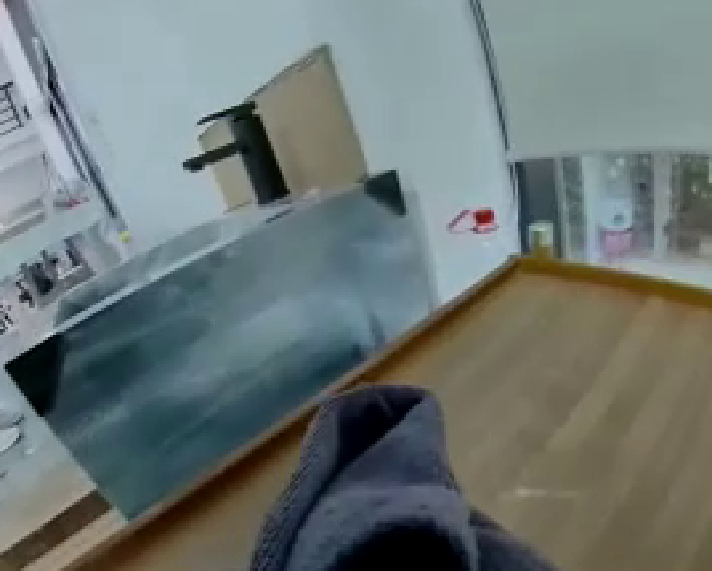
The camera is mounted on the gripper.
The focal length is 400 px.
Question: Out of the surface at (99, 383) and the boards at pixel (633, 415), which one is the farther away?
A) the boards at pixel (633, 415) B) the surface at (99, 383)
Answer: B

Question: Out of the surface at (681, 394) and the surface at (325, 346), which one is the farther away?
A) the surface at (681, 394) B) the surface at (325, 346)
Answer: B

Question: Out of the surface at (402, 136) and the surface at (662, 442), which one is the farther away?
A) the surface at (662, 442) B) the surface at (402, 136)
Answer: B

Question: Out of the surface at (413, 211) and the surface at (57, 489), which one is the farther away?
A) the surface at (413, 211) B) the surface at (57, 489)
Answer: B

